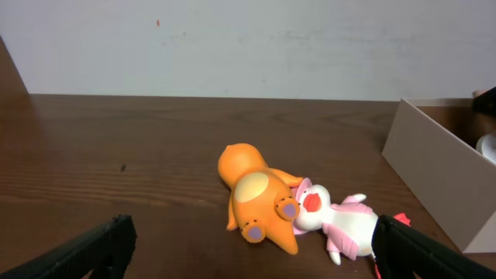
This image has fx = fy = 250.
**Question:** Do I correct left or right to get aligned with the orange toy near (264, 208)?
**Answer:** Looks like right.

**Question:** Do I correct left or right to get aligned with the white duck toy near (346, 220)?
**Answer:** Looks like right.

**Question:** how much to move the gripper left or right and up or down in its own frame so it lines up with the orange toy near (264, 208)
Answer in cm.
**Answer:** The alignment correction needed for the orange toy near (264, 208) in the tool frame is 1.4 cm right and 9.5 cm down.

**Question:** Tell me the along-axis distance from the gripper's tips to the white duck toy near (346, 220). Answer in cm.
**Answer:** 12.3 cm in the pointing direction.

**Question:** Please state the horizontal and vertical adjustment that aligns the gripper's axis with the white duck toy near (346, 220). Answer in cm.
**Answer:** It's 9.9 cm right and 11.5 cm down in the gripper's frame.

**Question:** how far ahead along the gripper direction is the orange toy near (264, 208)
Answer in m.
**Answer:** Close to 0.120 m.

